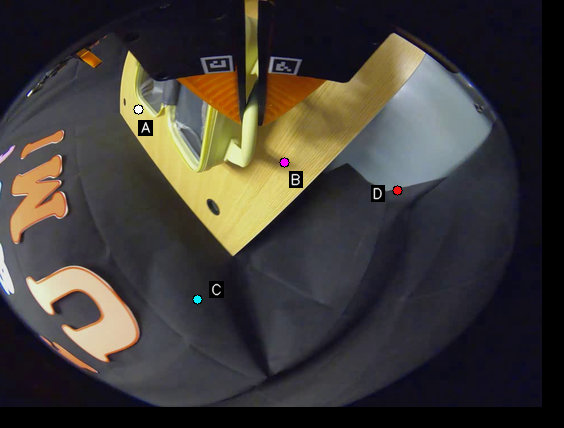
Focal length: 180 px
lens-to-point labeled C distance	39 cm
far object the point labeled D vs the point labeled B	the point labeled D
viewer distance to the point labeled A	53 cm
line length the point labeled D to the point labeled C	114 cm
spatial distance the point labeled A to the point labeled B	78 cm
